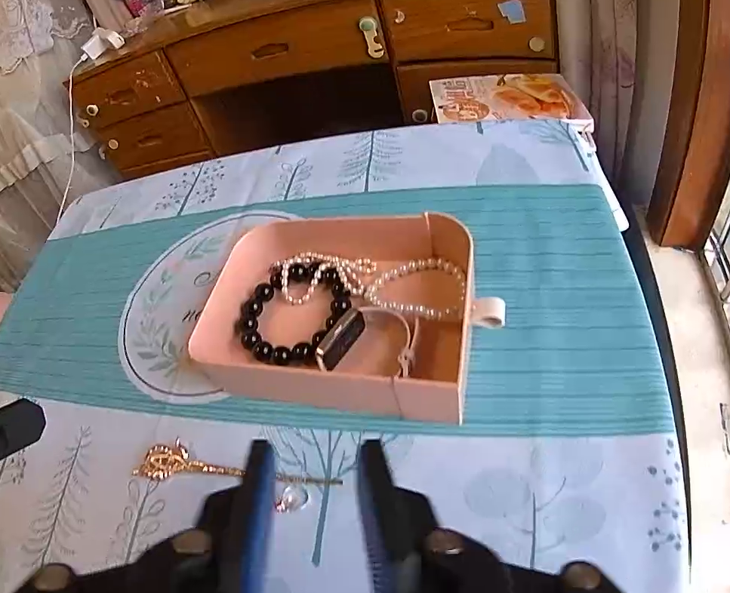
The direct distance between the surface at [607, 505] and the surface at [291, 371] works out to 20 cm.
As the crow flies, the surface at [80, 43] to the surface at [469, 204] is 133 cm.
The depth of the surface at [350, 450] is 27 cm.
